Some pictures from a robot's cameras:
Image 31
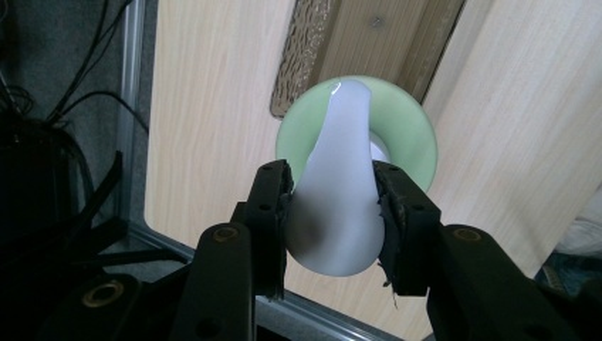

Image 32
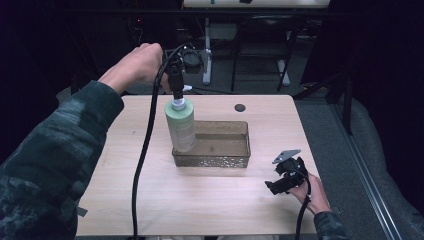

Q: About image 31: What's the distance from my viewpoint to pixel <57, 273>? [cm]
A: Looks like 118.3 centimetres.
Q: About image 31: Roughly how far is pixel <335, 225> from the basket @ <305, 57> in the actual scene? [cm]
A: The distance is about 34.5 centimetres.
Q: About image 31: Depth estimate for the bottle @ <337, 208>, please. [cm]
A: Estimated at 9.2 centimetres.
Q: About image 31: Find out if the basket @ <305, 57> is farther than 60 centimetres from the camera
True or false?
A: False
